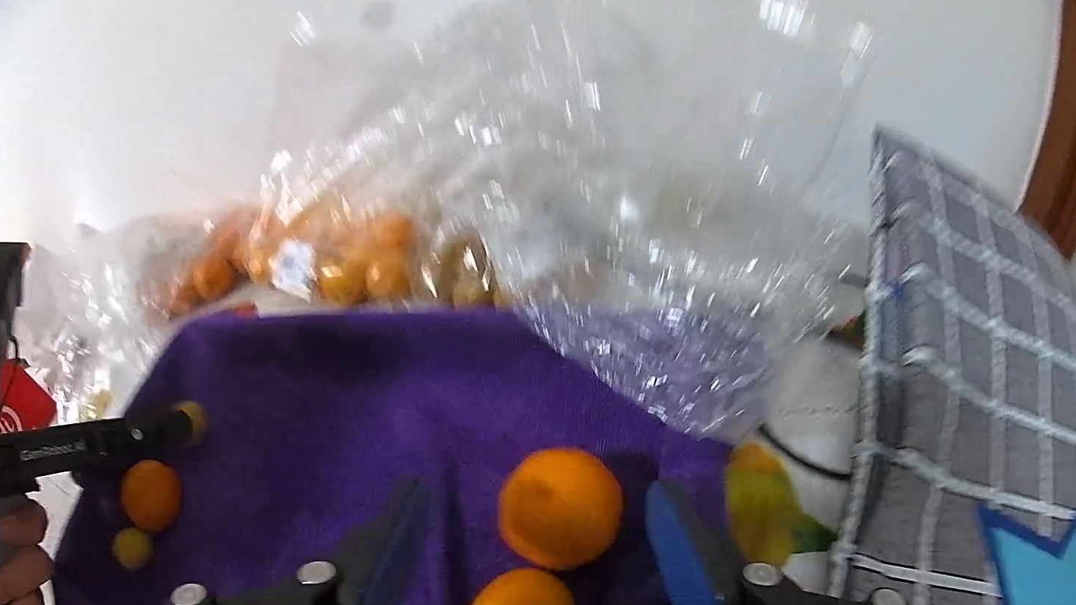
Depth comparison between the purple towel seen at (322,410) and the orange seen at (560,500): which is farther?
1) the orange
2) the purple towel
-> 2) the purple towel
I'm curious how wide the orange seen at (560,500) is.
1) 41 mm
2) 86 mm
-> 1) 41 mm
